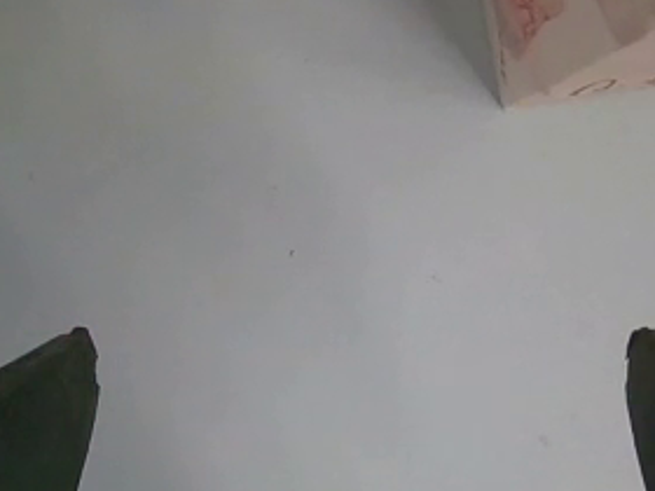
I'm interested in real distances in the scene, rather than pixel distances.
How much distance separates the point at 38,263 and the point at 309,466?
0.425 ft

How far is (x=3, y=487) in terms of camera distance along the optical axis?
114 mm

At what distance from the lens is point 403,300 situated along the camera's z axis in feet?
1.171

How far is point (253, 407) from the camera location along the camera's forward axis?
1.165 feet

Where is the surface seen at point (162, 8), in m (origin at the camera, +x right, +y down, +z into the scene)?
(-0.062, -0.090, 0.349)

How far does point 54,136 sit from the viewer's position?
0.349m

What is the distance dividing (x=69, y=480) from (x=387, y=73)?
0.246 metres

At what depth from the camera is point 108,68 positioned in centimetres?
34.9

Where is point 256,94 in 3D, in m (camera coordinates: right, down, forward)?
(-0.027, -0.058, 0.352)

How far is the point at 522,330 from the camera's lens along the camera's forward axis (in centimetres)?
35.9

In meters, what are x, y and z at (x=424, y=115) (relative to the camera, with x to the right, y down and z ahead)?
(0.038, -0.051, 0.355)

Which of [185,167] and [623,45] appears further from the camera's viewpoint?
[185,167]

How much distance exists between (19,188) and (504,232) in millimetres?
186

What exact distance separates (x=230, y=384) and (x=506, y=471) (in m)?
0.114

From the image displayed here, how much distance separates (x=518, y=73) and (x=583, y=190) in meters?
0.062

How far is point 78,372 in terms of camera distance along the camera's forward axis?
0.473 ft

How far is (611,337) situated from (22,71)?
0.251 metres

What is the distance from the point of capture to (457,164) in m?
0.356

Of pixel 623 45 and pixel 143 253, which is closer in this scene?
pixel 623 45

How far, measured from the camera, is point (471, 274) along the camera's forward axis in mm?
358

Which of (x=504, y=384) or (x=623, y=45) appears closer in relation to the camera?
(x=623, y=45)
